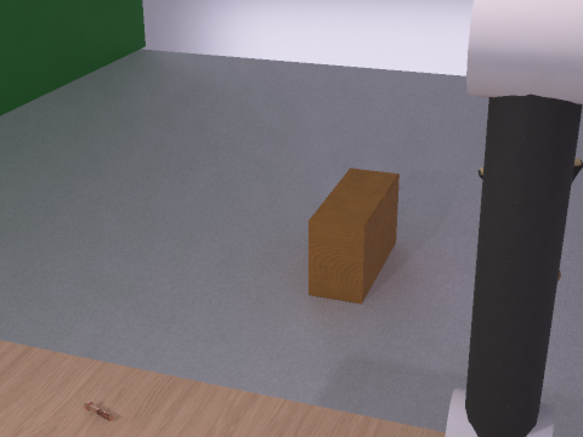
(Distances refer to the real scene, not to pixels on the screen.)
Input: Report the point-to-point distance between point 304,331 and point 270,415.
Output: 1.554 m
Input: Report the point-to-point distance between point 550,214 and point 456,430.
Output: 0.286 m
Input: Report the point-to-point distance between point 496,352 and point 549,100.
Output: 0.270 m
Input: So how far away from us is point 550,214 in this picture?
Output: 0.791 m
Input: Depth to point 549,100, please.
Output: 0.727 m
